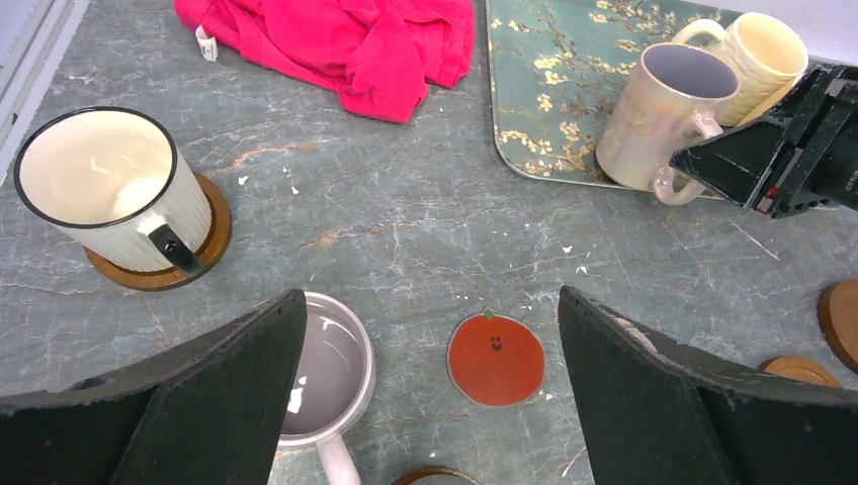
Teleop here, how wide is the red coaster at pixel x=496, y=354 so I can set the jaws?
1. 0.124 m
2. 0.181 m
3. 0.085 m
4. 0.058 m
3
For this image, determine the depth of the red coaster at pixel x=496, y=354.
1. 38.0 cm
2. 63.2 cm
1
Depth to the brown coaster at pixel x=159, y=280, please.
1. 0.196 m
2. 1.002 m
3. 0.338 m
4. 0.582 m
3
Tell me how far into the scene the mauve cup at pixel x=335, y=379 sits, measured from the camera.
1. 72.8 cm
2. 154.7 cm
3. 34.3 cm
3
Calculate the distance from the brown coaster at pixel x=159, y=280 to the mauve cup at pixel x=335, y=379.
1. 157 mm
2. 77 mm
1
